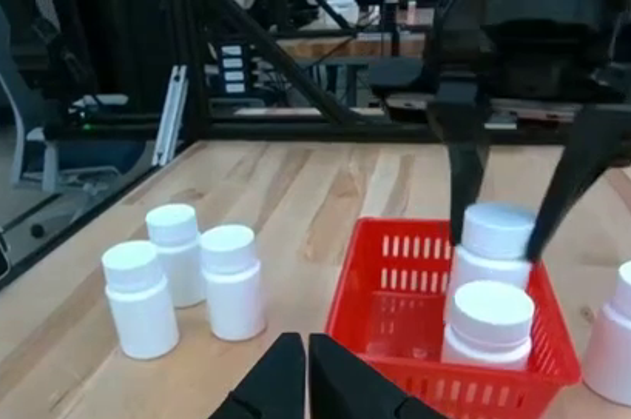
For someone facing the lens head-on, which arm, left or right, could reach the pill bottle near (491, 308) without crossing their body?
left
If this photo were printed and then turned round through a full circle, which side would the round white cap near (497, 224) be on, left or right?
right
